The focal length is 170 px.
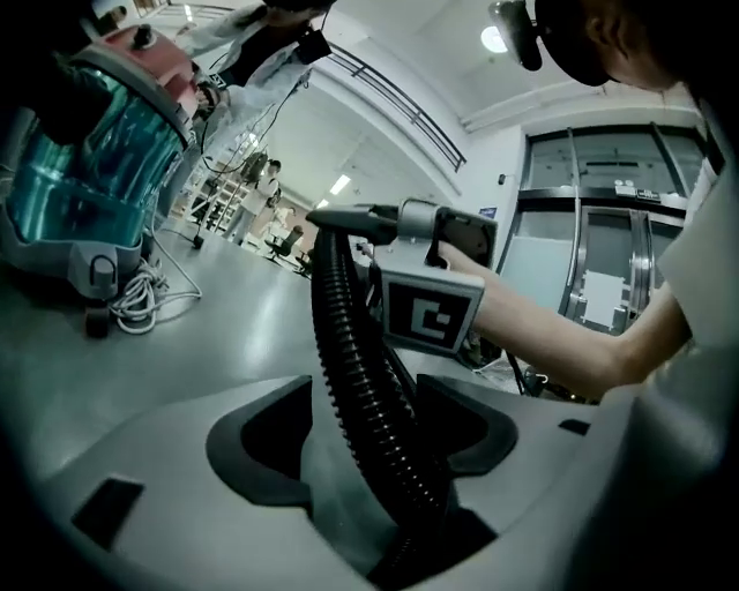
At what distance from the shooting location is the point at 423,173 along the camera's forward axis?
2549 millimetres

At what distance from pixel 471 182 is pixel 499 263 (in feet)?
5.859

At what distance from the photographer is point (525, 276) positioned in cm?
185.8

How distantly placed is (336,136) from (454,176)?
2.266 m

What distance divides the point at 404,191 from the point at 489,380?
12.898 ft

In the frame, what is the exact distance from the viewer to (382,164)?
303.8cm

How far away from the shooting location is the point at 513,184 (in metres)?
2.019

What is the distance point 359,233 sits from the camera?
164 mm

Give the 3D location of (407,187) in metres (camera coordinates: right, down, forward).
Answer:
(0.863, -2.328, 3.456)

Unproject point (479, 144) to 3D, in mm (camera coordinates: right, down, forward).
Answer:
(2511, -3338, 2809)

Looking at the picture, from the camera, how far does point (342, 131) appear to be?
7.623 ft

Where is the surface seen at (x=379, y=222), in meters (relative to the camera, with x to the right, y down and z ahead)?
(0.011, -0.065, 0.152)

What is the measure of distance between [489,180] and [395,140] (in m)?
1.767

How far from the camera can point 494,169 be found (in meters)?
2.351

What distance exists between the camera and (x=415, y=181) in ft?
9.507

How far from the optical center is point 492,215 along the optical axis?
2.178 meters
